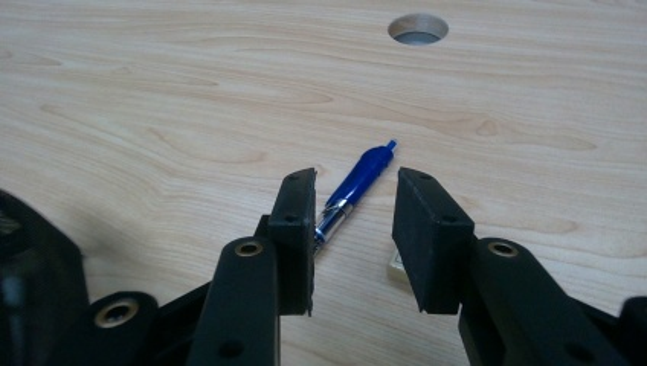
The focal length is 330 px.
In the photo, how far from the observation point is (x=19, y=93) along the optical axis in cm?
29.4

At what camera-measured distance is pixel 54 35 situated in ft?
1.161

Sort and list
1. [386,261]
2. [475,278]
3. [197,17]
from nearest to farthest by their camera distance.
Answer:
1. [475,278]
2. [386,261]
3. [197,17]

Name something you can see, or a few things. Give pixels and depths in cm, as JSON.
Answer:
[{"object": "blue pen", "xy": [354, 195], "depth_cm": 18.0}]

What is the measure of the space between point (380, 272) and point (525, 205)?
0.086 meters

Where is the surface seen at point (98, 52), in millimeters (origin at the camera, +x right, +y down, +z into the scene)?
(-219, -128, 321)

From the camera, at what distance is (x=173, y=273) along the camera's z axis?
0.570ft

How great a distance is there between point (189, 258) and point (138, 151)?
0.332ft

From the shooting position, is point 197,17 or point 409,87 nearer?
point 409,87

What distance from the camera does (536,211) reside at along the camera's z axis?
171 millimetres

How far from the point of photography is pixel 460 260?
77mm

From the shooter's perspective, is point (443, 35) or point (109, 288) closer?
point (109, 288)

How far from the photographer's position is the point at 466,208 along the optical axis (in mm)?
176

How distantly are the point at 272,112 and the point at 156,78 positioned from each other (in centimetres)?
12.1

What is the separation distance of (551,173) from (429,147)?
2.64 inches

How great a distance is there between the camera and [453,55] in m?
0.254

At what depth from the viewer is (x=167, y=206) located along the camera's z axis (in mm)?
200

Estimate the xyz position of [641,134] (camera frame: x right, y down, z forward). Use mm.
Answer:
(185, -28, 191)
